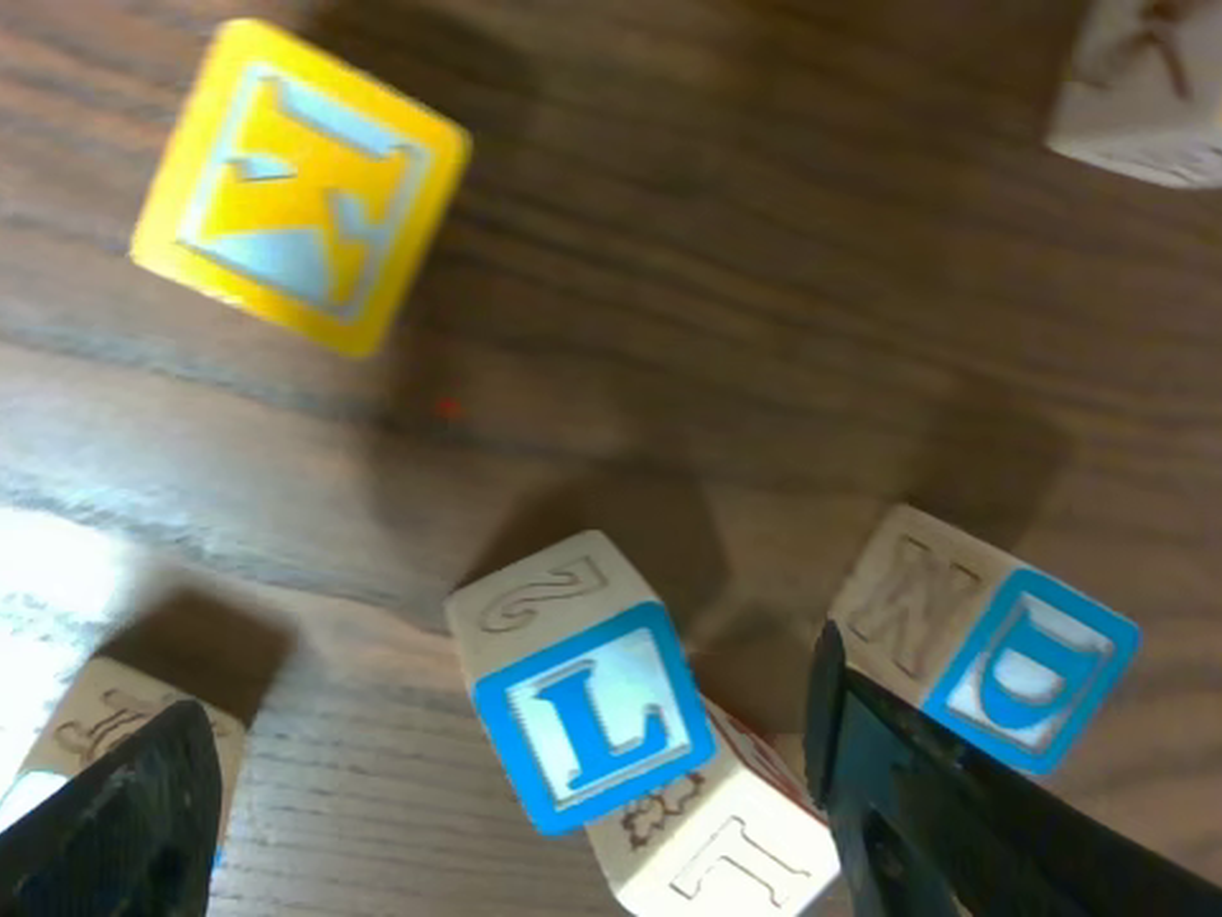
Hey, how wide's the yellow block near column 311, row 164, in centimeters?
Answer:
3.1 cm
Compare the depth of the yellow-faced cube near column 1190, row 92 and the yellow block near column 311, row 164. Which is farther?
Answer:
The yellow-faced cube
